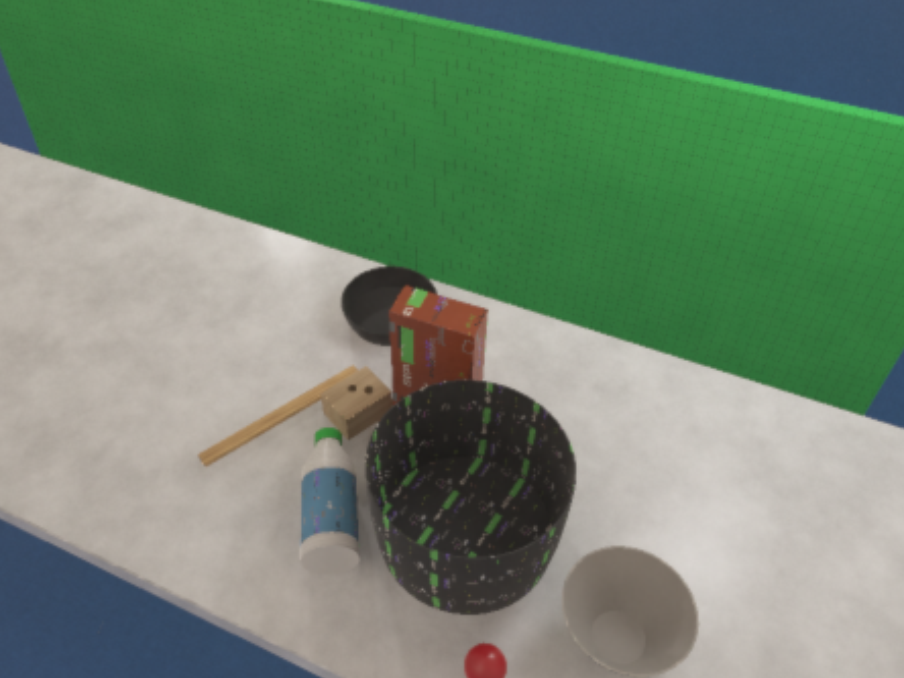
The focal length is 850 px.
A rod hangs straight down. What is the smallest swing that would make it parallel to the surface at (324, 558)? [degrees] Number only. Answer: 0
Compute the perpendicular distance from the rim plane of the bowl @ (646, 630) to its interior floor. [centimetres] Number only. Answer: 6.2
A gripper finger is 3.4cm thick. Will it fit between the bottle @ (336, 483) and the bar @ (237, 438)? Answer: Yes.
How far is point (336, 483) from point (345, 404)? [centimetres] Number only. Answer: 11.7
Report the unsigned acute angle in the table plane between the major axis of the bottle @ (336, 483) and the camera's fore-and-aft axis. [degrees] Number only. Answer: 8
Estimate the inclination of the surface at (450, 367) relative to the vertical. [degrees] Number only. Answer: 0
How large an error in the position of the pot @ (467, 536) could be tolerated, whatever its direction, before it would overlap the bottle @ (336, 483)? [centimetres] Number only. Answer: 1.6
